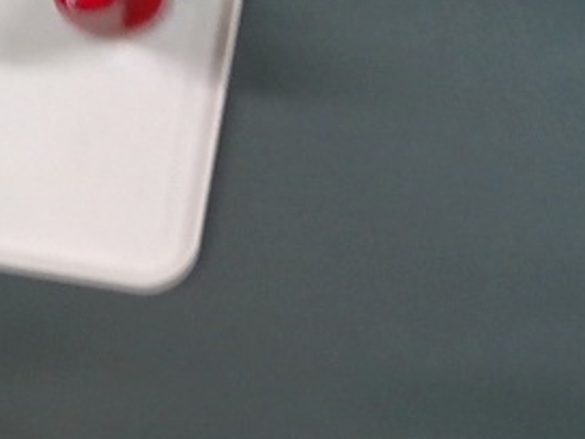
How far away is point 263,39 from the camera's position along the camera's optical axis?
48.6 centimetres

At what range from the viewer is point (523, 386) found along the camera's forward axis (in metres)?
0.556

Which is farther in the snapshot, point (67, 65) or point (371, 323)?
point (371, 323)

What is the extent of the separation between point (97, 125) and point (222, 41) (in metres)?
0.088

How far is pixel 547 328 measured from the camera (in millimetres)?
549

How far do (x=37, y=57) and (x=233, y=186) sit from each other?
0.138 m

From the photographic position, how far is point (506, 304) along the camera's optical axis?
1.778 feet

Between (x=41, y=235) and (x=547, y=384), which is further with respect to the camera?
(x=547, y=384)

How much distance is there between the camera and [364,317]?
0.532m

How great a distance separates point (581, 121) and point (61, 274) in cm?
33.0

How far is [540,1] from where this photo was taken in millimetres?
501

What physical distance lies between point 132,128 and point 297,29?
0.369 feet

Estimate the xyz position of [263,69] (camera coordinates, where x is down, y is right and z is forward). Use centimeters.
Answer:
(-8.7, -1.8, 49.0)

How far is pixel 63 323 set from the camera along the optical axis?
0.509 metres

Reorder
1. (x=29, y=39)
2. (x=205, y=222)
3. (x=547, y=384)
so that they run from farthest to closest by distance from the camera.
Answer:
(x=547, y=384) → (x=205, y=222) → (x=29, y=39)

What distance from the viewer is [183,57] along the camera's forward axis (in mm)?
482

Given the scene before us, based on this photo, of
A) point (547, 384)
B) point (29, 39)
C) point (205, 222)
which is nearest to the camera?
point (29, 39)

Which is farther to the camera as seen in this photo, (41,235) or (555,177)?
(555,177)

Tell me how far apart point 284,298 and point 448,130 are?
143mm

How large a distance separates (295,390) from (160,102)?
204mm

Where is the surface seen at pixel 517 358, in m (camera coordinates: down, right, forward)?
(0.090, 0.145, 0.551)

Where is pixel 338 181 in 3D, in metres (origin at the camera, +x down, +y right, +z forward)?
(-0.023, 0.027, 0.511)

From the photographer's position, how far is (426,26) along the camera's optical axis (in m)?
0.496
